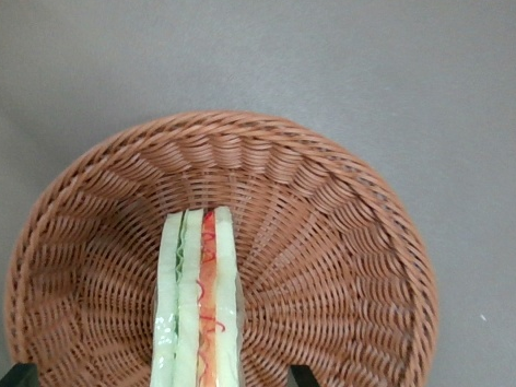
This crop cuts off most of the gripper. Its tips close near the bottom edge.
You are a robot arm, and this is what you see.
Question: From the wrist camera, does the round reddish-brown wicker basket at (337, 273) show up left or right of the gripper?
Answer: right

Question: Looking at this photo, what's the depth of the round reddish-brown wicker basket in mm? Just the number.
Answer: 315

